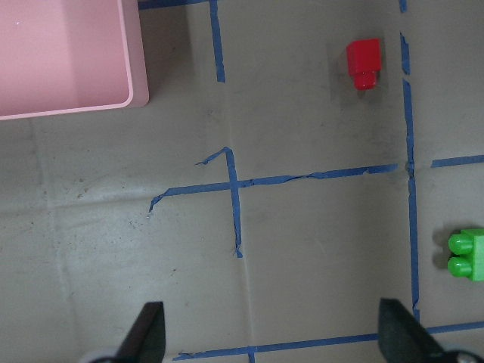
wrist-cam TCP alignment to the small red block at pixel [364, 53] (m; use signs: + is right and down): [+0.130, -0.180]
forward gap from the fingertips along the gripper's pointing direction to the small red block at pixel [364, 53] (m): 0.279
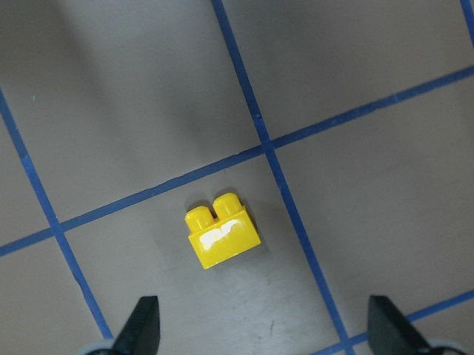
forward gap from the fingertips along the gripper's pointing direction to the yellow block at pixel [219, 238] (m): 0.174
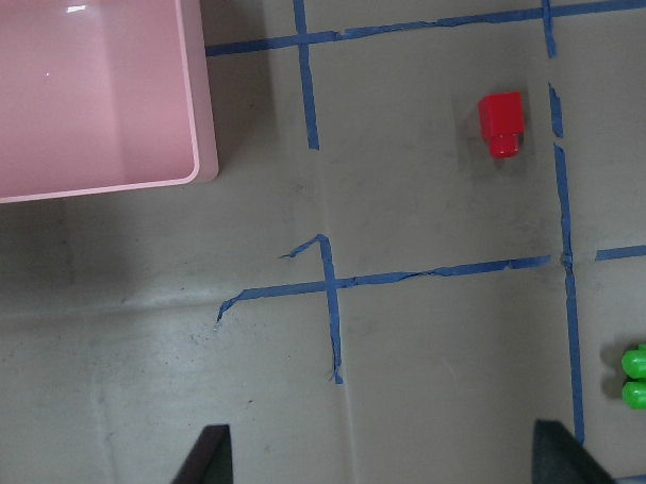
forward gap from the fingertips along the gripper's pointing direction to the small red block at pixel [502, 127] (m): 0.307
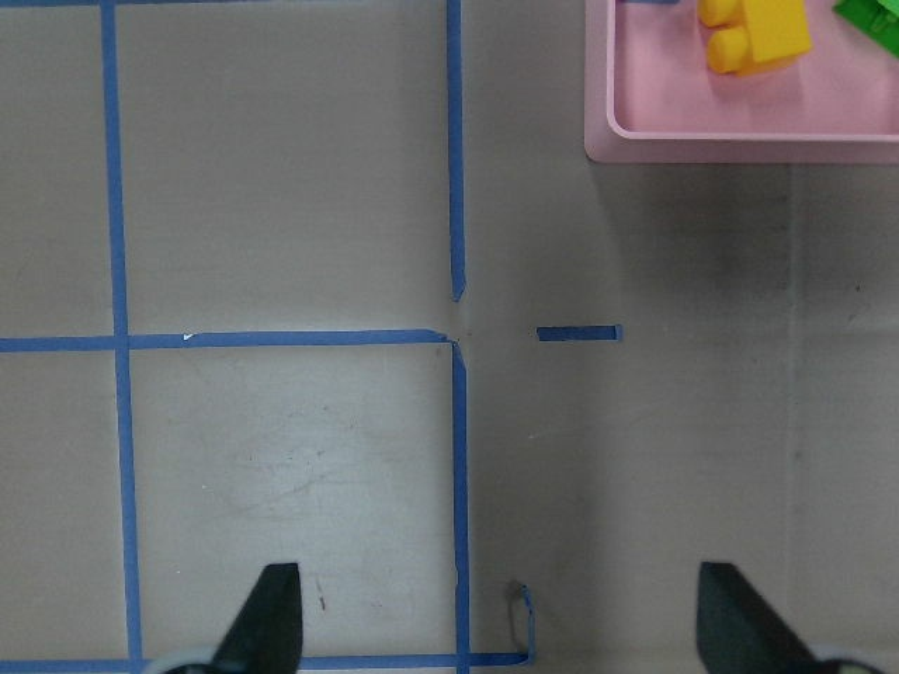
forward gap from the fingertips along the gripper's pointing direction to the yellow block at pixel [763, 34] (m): 0.285
